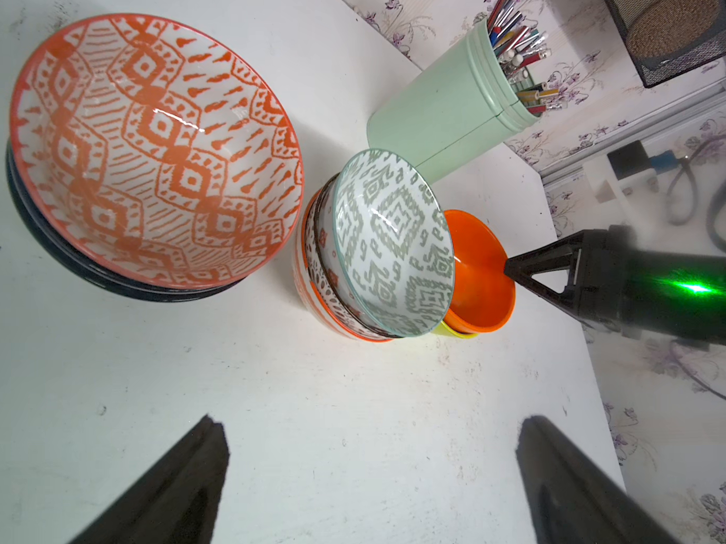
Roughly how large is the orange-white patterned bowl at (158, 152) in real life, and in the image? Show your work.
Physical span ≈ 11.4 cm
Opposite edges: (67, 240), (244, 62)
Apparent span = sqrt((244 - 67)^2 + (240 - 62)^2) = 251 px
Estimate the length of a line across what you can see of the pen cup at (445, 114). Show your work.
Physical span ≈ 9.5 cm
Opposite edges: (421, 73), (471, 159)
Apparent span = sqrt((471 - 421)^2 + (159 - 73)^2) = 99 px
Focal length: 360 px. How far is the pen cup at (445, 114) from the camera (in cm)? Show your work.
Depth = focal length * physical span / apparent span = 360 * 9.5 / 99 = 34.5 cm
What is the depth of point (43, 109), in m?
0.135
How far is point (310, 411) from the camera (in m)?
0.250
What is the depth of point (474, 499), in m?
0.330
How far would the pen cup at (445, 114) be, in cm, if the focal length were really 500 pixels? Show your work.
Depth = focal length * physical span / apparent span = 500 * 9.5 / 99 = 48.0 cm
